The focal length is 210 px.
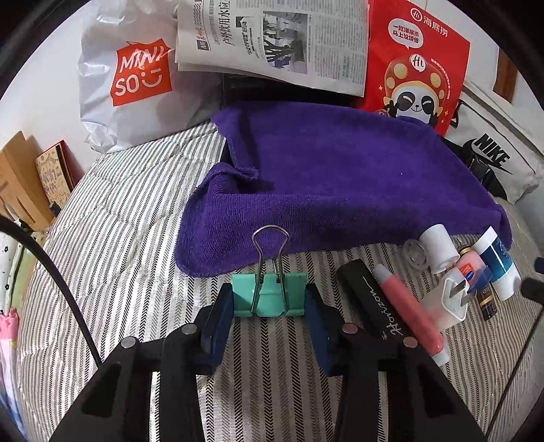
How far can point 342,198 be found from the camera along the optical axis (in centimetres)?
12.5

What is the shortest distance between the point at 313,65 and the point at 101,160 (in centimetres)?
35.0

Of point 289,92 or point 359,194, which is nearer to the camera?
point 359,194

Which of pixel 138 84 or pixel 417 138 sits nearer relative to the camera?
pixel 138 84

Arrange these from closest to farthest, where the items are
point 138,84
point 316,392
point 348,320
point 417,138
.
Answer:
point 316,392
point 348,320
point 138,84
point 417,138

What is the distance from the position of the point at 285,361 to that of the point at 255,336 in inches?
0.88

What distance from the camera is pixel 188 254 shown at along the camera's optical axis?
129 mm

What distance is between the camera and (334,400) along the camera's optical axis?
84 millimetres

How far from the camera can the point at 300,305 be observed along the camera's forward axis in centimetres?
11.4

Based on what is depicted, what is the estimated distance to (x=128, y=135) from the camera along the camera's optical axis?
0.23 meters

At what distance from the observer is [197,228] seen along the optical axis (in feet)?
0.42

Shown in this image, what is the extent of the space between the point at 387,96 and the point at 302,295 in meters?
0.34

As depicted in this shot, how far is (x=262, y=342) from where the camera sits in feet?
0.35

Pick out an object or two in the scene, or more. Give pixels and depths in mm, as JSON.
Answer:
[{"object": "striped bed", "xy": [136, 221], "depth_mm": 163}, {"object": "purple towel", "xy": [340, 177], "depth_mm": 191}, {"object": "green binder clip", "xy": [269, 294], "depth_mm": 115}]

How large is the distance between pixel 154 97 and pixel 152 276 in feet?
0.72

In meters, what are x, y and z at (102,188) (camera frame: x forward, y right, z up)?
(0.196, -0.208, 0.059)

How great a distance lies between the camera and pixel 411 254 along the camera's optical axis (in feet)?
0.47

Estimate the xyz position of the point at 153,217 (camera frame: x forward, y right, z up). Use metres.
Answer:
(0.166, -0.102, 0.017)
